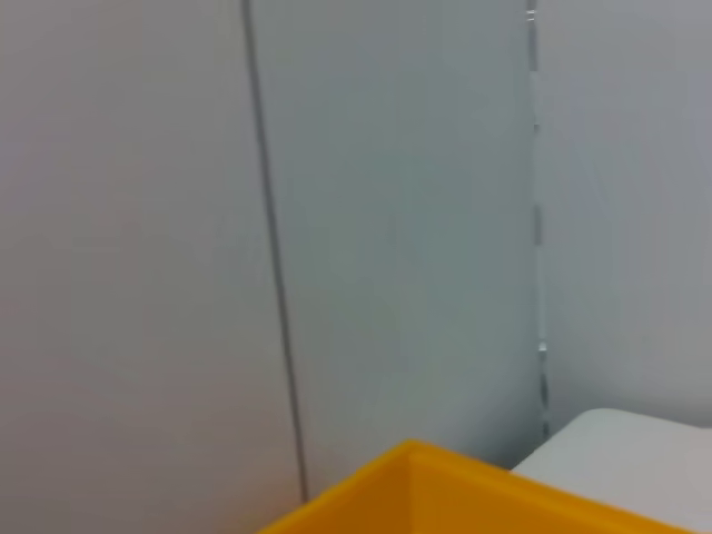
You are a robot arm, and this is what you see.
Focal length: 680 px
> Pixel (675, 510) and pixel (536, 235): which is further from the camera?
Pixel (536, 235)
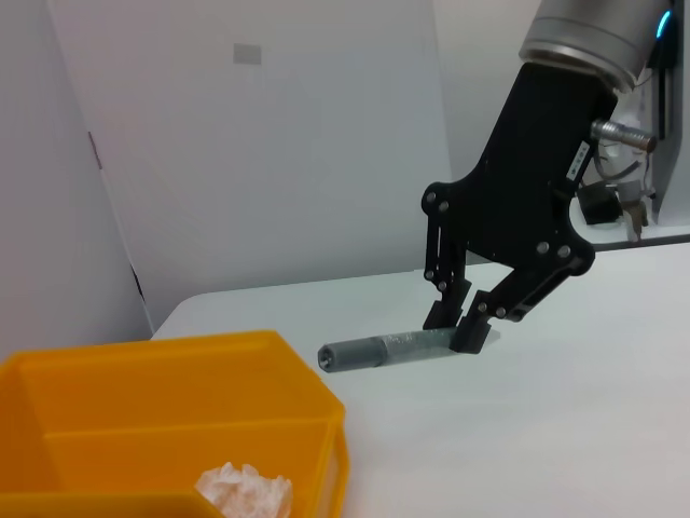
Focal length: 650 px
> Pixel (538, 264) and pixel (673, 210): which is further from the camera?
Pixel (673, 210)
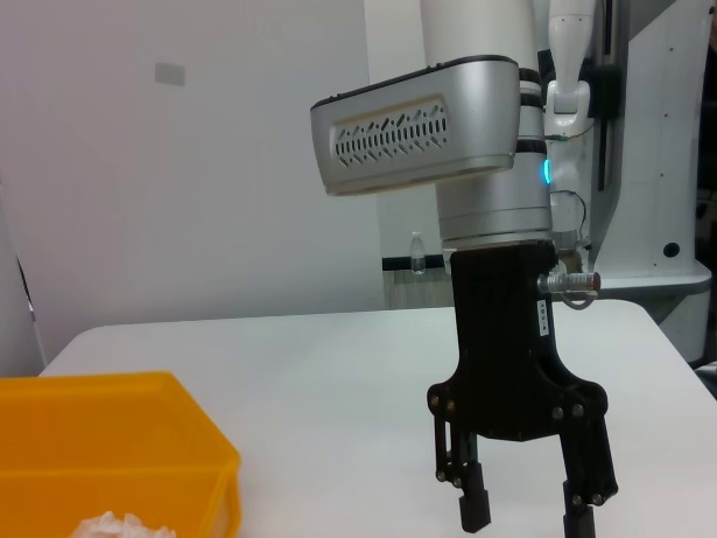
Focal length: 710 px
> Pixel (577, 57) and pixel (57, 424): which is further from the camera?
Pixel (577, 57)
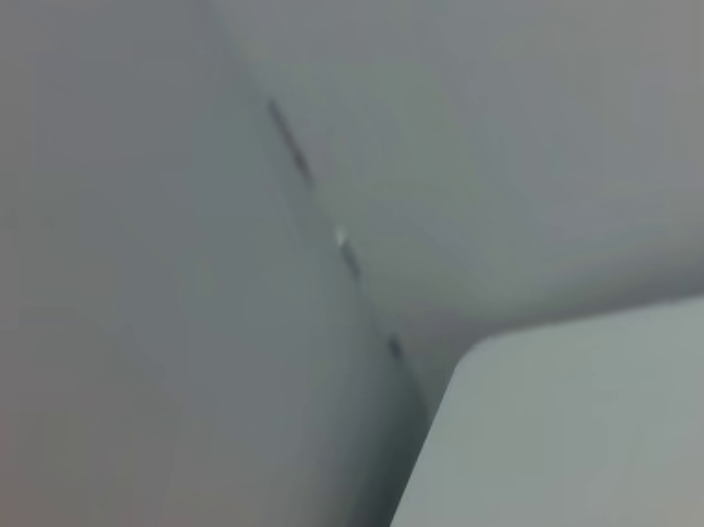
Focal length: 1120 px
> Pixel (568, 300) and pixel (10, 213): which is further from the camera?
Pixel (568, 300)
